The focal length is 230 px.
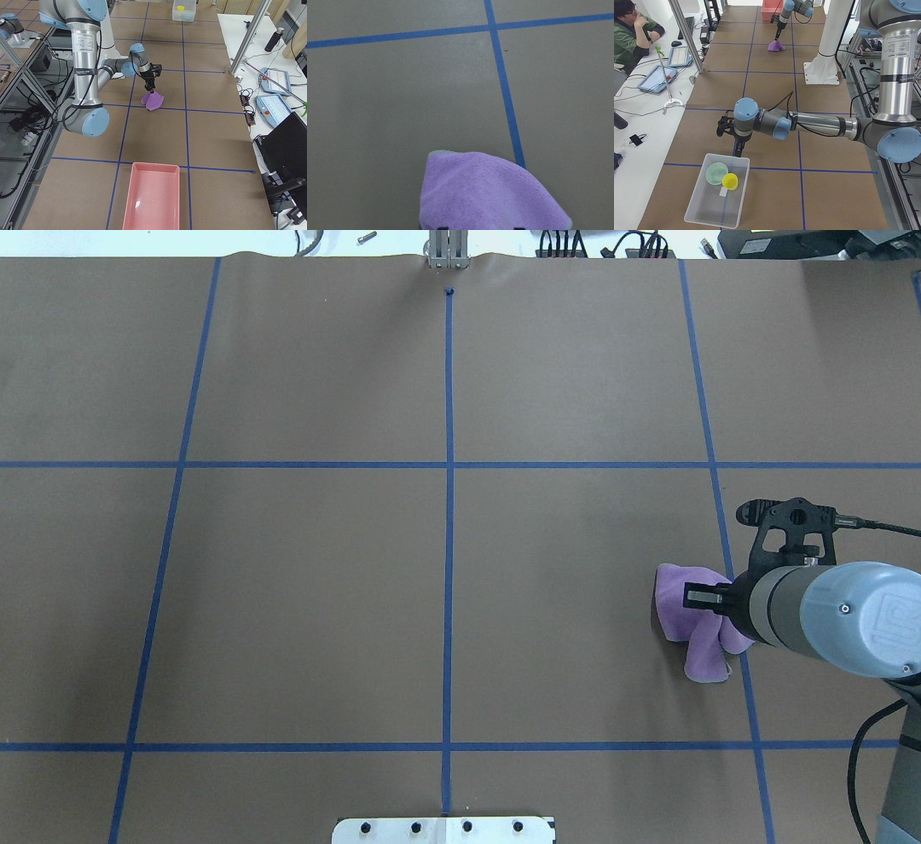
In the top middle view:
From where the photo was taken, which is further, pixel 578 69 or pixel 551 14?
pixel 551 14

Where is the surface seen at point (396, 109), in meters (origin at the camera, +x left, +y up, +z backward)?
(0.076, 0.007, -0.280)

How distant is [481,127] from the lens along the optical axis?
0.910 ft

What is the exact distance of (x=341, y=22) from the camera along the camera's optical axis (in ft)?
1.02

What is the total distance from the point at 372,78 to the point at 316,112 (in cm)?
7.4

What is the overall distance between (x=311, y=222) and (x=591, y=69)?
0.37m

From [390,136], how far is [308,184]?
98mm

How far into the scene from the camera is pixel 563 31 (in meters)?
0.32

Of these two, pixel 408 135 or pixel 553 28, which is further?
pixel 553 28

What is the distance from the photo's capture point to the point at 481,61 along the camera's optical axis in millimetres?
302

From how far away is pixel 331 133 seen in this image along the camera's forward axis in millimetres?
269

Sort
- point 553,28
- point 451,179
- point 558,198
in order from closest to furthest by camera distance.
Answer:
1. point 451,179
2. point 558,198
3. point 553,28

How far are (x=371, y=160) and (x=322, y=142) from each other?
0.06 m

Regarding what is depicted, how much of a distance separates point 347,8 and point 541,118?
296 millimetres

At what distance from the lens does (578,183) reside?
0.865 ft

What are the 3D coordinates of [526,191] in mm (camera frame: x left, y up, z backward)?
(-63, -73, -223)

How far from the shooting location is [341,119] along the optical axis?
0.27 meters

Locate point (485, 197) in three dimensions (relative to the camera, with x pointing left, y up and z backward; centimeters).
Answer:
(-2.2, -7.3, -20.8)

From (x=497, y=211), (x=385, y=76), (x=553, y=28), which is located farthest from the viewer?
(x=553, y=28)

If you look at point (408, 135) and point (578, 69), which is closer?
point (408, 135)

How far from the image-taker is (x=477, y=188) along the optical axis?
21.3cm

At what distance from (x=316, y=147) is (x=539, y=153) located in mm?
253

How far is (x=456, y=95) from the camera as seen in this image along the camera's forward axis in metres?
0.29
